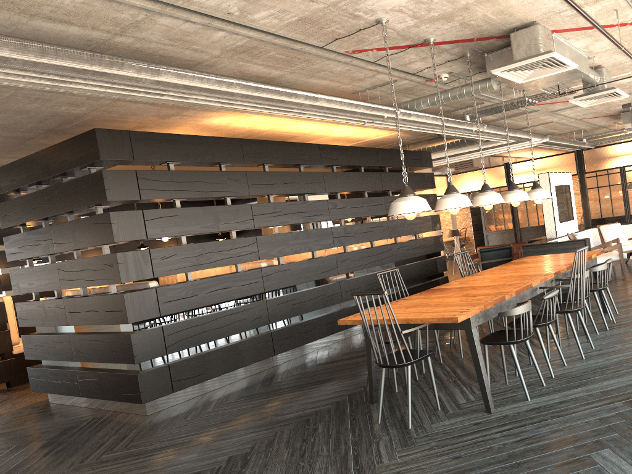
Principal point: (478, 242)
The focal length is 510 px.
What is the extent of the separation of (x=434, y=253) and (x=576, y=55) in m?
4.81

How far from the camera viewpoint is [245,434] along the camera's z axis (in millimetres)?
4083

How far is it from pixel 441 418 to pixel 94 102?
4.64 m

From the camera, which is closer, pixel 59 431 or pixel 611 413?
pixel 611 413

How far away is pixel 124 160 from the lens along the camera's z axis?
491 cm

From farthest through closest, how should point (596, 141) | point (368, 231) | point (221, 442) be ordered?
1. point (596, 141)
2. point (368, 231)
3. point (221, 442)

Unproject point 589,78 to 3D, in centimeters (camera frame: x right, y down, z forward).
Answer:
(131, -194, 609)

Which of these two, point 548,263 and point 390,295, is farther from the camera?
point 548,263

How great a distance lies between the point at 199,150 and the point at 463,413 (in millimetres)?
4073

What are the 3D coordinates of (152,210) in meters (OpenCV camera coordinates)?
(-3.23, -0.32, 5.08)

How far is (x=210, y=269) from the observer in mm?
6970

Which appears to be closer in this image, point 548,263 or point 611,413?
point 611,413

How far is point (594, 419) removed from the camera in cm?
345

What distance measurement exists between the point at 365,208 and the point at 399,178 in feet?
3.44

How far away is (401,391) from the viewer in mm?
4600

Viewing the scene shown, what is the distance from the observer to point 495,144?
9.46 meters

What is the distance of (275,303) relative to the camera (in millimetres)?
6224

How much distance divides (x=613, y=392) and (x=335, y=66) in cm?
391

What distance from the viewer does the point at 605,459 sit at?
291 cm

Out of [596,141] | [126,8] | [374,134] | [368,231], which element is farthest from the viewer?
[596,141]

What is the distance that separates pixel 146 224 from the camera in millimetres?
5022

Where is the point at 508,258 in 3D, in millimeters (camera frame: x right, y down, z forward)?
(618, 343, 10538)

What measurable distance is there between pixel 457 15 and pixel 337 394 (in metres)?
3.50
